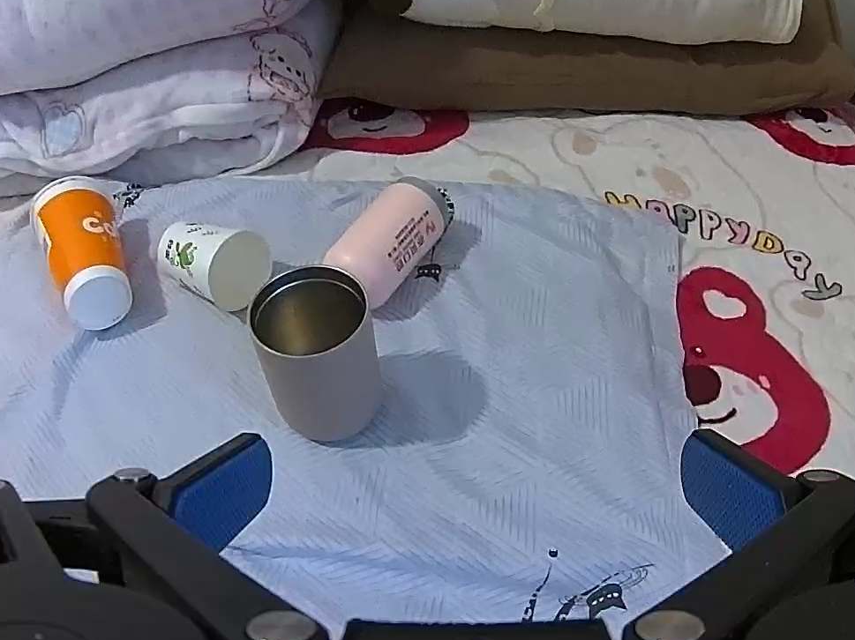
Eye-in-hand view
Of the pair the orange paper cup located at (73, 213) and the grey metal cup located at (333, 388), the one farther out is the orange paper cup.
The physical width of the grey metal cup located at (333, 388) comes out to 7.0 cm.
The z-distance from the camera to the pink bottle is 52.5 cm.
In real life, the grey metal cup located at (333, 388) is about 11.8 cm long.
